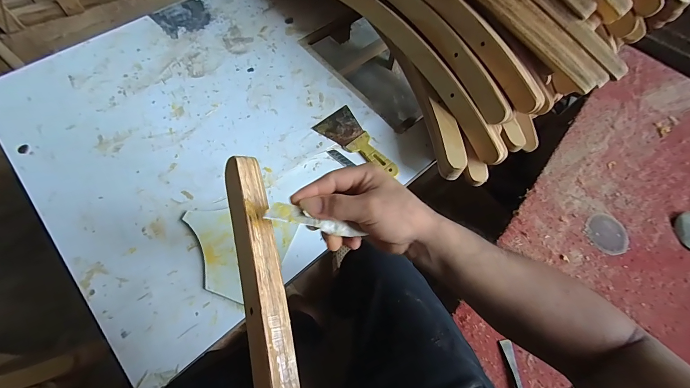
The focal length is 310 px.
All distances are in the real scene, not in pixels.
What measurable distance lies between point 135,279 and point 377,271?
1.333ft

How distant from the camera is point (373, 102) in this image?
1.810m

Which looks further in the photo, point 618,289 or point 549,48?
point 618,289

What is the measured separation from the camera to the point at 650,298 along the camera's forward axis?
65.6 cm

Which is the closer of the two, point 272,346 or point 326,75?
point 272,346

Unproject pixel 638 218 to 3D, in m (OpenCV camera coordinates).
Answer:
(0.687, 0.056, 0.728)

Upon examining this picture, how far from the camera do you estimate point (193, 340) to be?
49.4cm

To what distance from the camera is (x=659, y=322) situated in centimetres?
64.2

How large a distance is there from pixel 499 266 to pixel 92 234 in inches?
25.53

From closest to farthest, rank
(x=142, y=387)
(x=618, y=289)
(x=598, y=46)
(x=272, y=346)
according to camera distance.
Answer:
(x=272, y=346), (x=142, y=387), (x=598, y=46), (x=618, y=289)

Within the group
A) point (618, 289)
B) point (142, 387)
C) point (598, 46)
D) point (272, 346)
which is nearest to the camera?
point (272, 346)

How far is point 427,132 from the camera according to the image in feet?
2.188

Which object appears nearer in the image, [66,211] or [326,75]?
[66,211]

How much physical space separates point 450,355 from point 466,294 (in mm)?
177

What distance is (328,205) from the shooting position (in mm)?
284

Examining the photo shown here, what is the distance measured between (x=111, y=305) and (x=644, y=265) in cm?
105.1

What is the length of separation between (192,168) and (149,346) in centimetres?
31.6

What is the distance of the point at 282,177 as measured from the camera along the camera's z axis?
619 mm

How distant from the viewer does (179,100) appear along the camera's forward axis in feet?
2.250

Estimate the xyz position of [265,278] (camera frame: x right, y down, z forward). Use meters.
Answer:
(-0.068, 0.073, 0.269)

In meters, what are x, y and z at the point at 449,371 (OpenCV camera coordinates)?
(0.144, 0.245, 0.431)

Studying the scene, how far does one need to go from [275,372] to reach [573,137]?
903 millimetres

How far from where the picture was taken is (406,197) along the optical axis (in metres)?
0.287
